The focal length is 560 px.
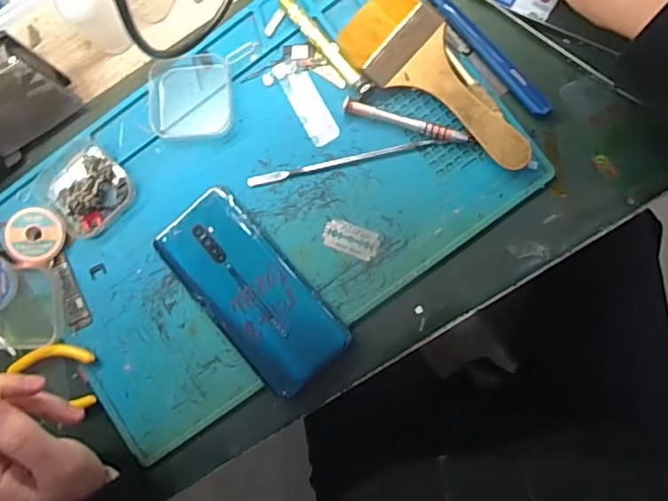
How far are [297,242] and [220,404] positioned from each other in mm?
134

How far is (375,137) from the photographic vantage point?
1.389 feet

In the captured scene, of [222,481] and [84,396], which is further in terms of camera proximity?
[222,481]

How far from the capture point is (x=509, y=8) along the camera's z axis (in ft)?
1.363

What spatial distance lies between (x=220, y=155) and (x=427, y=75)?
167 mm

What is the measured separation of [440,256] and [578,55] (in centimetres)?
17.6

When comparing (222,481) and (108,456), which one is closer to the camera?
(108,456)

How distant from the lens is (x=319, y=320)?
16.10 inches

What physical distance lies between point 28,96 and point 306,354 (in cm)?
27.8

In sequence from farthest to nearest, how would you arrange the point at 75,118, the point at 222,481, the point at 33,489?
the point at 222,481
the point at 75,118
the point at 33,489

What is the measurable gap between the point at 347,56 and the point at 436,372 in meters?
0.452

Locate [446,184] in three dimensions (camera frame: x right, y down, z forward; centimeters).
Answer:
(8.3, -4.9, 41.3)

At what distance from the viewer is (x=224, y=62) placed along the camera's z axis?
17.26 inches

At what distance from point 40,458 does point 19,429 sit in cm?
2.2

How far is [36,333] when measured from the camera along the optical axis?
449mm

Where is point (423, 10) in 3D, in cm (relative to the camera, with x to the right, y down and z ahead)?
(6.3, -17.1, 39.8)

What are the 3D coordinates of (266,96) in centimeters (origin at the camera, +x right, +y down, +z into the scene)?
(-5.2, -12.0, 43.3)

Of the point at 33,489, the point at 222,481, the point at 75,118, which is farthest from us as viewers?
the point at 222,481

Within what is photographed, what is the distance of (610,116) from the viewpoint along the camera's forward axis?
402 mm

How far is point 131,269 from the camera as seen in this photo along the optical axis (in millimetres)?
442

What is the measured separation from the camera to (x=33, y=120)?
17.06 inches

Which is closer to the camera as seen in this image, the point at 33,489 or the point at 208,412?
the point at 33,489

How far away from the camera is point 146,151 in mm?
441
